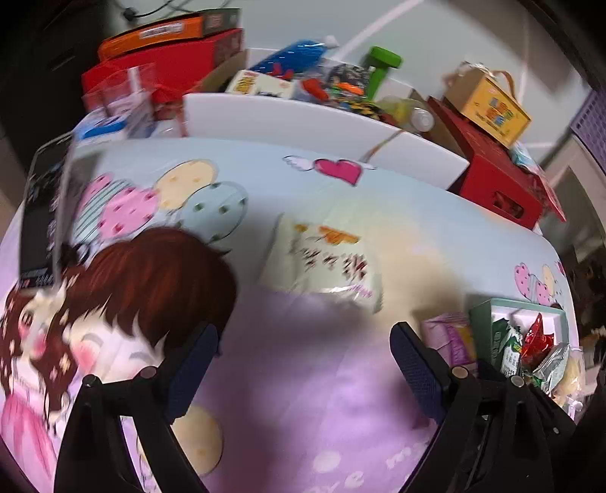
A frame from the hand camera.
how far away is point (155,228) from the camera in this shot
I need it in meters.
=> About 0.166 m.
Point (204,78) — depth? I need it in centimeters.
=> About 24.2 cm.
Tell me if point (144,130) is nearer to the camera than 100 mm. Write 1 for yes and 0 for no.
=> 0
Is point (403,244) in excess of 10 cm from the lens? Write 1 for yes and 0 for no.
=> 1
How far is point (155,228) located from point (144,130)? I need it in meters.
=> About 0.286 m.
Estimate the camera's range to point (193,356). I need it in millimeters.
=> About 81 mm.
